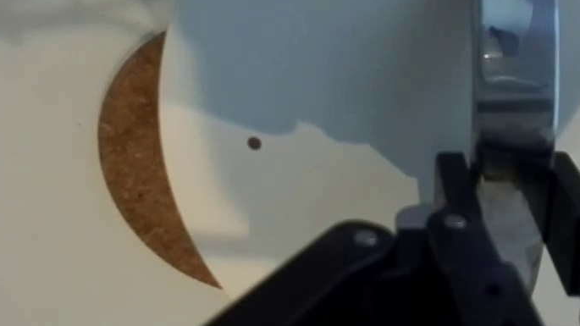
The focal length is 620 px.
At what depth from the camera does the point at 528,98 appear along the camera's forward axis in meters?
0.147

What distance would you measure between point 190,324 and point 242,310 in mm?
371

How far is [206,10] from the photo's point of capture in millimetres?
180

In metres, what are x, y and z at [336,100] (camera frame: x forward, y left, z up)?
(0.184, -0.014, 0.019)

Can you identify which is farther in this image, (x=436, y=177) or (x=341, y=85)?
(x=341, y=85)

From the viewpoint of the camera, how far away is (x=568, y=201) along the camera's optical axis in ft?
0.434

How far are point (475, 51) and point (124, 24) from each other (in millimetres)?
259

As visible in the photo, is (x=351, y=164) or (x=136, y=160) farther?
(x=136, y=160)

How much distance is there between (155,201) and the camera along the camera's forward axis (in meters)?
0.407

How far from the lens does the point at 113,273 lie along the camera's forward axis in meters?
0.449

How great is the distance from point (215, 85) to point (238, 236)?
0.174 feet

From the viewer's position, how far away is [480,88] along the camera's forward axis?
15.0cm

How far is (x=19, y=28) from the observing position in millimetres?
379

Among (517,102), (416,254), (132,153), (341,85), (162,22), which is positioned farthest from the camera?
(132,153)

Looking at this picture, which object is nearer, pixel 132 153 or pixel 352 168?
pixel 352 168

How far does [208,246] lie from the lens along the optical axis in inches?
8.60

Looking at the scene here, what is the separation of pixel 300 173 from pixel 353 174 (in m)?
0.017

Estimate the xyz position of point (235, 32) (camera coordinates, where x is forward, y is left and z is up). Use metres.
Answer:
(0.181, 0.015, 0.038)

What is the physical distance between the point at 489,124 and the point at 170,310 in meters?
0.349

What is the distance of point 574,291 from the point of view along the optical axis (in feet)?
0.437

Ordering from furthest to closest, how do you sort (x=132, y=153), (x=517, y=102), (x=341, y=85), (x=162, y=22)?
(x=132, y=153)
(x=162, y=22)
(x=341, y=85)
(x=517, y=102)

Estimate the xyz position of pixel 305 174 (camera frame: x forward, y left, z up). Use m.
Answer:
(0.197, -0.005, -0.003)

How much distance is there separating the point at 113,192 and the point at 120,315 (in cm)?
10.5
